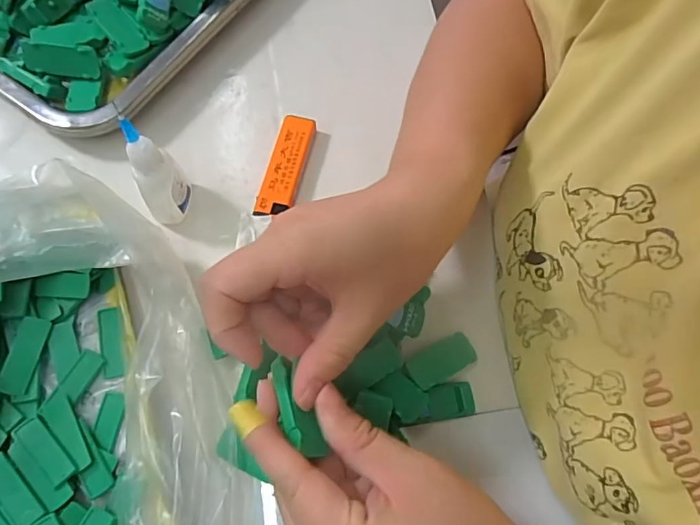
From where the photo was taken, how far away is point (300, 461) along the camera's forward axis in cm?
19.8

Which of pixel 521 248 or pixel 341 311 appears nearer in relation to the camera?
pixel 341 311

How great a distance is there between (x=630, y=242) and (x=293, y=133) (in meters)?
0.214

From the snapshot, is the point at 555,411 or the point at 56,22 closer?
the point at 555,411

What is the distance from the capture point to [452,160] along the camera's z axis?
248mm

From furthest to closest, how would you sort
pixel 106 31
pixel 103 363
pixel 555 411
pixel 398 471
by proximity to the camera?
pixel 106 31 → pixel 103 363 → pixel 555 411 → pixel 398 471

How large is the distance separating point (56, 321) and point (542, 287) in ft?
0.910

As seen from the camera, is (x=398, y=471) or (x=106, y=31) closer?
(x=398, y=471)

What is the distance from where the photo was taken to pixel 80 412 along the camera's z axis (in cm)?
27.9

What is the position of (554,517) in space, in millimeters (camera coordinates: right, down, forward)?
(112, 140, 275)

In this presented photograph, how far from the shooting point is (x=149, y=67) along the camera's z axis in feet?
1.107

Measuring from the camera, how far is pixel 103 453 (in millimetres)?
269

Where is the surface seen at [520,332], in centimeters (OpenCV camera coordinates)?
(9.7, 4.0, 28.4)

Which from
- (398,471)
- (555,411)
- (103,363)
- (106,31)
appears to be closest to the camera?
(398,471)

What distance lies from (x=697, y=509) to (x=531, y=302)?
0.115 metres

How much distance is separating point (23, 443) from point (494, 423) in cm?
26.0

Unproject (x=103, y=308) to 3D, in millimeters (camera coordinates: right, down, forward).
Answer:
(-150, 28, 302)

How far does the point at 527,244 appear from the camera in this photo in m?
0.277

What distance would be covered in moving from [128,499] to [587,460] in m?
0.228

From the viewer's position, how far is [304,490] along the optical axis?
19.0 centimetres

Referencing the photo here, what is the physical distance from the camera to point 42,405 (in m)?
0.274

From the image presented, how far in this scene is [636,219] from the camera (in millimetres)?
226

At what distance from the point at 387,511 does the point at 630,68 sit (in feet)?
0.715
